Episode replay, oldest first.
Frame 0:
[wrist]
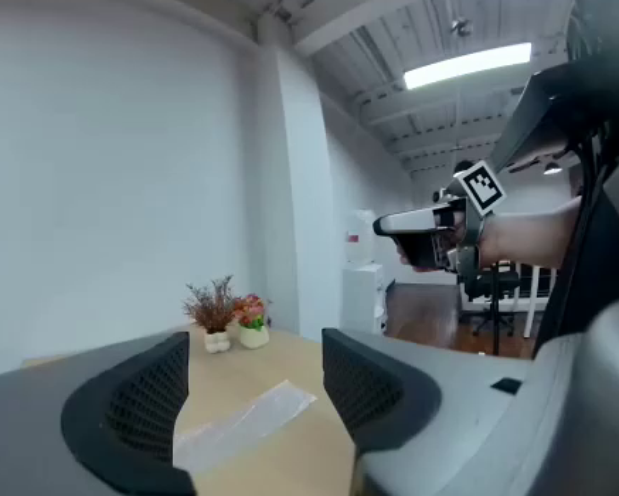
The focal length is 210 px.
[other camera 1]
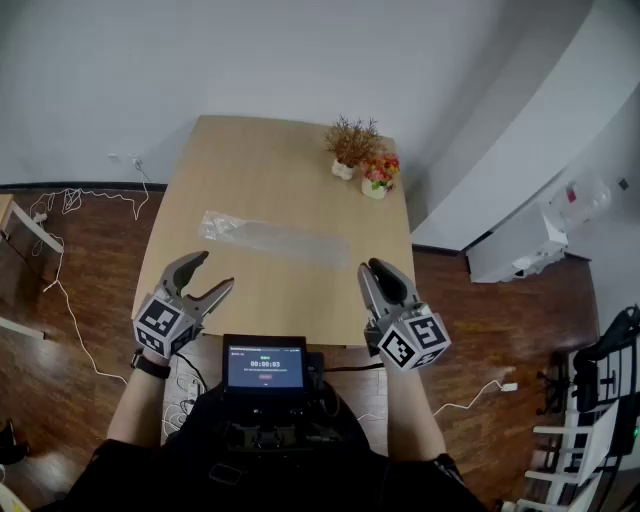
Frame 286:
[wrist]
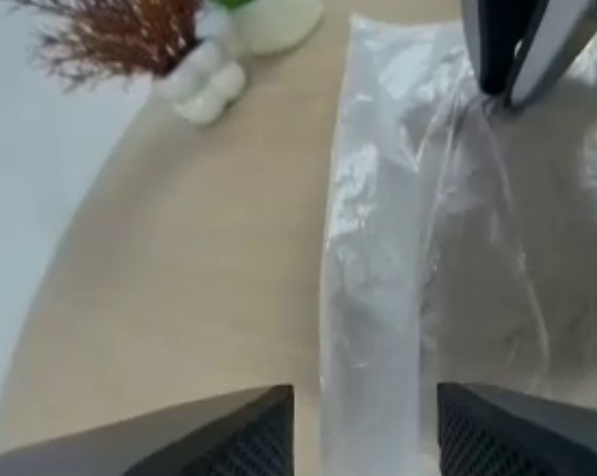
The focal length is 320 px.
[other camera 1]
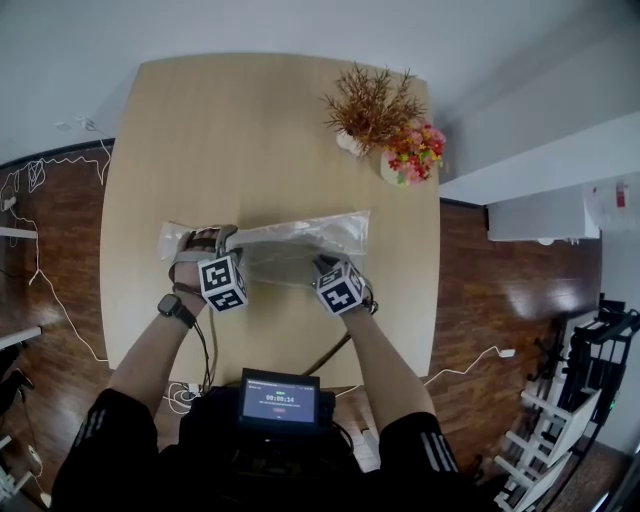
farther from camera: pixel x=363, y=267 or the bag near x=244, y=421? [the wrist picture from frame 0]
Pixel x=363, y=267.
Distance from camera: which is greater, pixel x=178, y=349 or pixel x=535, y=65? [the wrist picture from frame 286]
Pixel x=178, y=349.
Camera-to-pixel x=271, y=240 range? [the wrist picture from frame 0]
136 cm.
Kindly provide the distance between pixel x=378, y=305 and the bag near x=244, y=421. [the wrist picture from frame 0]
162 cm.
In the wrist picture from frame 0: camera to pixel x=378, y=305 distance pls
186 cm.
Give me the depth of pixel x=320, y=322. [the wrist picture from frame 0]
152 cm.
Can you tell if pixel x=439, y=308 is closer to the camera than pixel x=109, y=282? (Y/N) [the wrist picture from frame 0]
N.
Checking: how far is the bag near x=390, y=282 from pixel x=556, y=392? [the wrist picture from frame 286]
10 cm.
